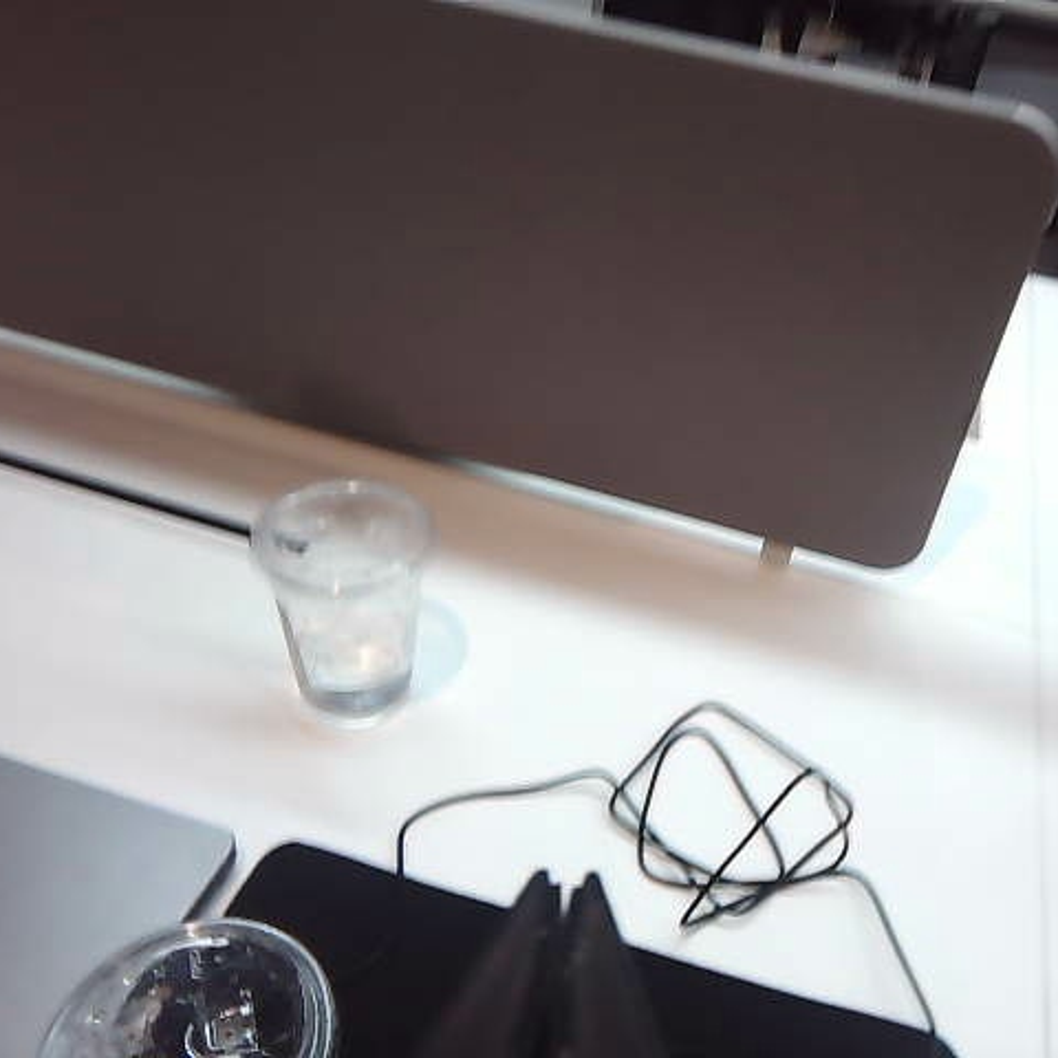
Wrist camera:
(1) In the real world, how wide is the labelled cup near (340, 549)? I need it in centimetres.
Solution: 7.8
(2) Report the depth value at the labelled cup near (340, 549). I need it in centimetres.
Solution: 54.4
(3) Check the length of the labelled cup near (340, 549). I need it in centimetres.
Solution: 13.8
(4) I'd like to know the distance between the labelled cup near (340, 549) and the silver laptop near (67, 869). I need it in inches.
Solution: 7.8
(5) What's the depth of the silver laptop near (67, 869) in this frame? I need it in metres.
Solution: 0.485
